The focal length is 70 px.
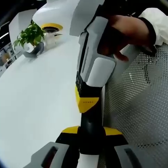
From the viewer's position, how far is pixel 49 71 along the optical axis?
0.26m

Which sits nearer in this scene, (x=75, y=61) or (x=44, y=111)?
(x=44, y=111)

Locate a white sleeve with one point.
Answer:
(167, 24)

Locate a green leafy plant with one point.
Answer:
(30, 33)

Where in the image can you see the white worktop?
[28, 105]

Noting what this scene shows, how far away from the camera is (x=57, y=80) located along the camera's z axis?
21.8 cm

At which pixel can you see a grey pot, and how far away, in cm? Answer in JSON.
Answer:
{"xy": [34, 50], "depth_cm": 44.5}

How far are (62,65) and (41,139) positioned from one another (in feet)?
0.84

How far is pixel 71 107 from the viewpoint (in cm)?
15.1

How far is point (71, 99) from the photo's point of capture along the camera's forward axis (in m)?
0.17

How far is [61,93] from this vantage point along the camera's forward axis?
181 millimetres

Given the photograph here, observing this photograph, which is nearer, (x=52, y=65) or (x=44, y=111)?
(x=44, y=111)

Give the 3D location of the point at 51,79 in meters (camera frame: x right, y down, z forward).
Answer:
(-0.104, -0.015, 0.224)

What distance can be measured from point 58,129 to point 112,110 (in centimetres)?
11.7

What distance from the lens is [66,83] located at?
0.665 ft

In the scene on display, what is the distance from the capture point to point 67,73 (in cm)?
23.7

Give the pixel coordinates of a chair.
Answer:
(155, 108)

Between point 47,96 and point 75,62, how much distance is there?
166 mm

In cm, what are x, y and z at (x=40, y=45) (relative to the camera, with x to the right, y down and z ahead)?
(-34.2, -29.2, 43.9)

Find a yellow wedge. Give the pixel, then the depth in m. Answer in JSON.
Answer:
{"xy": [87, 101], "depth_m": 0.095}

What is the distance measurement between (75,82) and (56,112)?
96 mm

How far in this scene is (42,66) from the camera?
0.990ft

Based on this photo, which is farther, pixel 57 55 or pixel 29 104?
pixel 57 55
